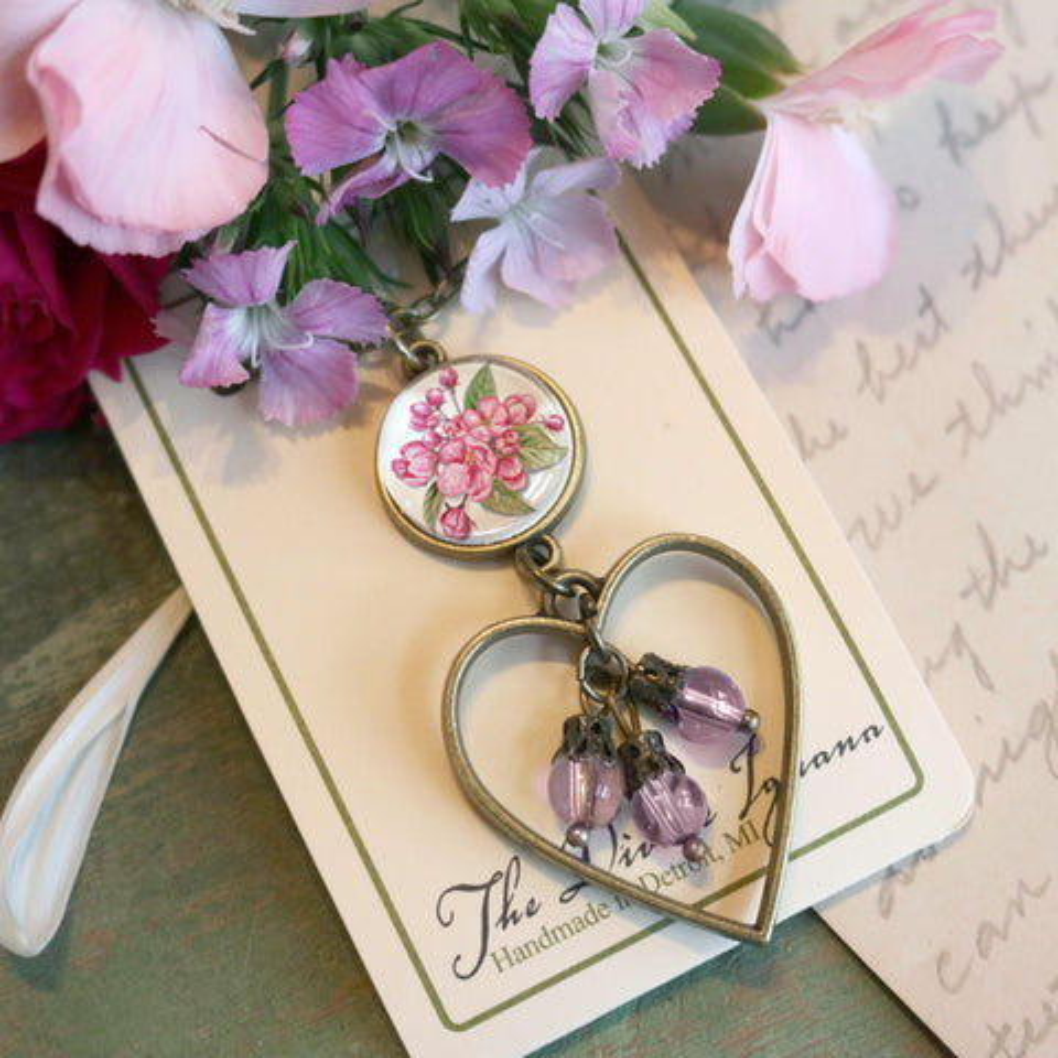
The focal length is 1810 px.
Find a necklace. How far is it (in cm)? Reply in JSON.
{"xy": [607, 754], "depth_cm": 17.7}
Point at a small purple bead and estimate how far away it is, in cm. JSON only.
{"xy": [585, 790], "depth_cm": 17.6}
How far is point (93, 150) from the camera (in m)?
0.158
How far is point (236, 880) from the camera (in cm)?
18.8
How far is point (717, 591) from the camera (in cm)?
18.5
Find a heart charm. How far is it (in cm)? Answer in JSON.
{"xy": [743, 763], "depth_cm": 18.1}
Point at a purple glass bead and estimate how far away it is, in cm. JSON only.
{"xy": [671, 807], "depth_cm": 17.5}
